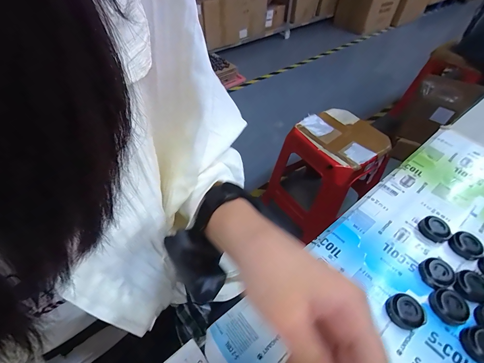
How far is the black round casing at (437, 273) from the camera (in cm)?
26.4
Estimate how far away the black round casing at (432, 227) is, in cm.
30.1
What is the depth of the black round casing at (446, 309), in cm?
24.3
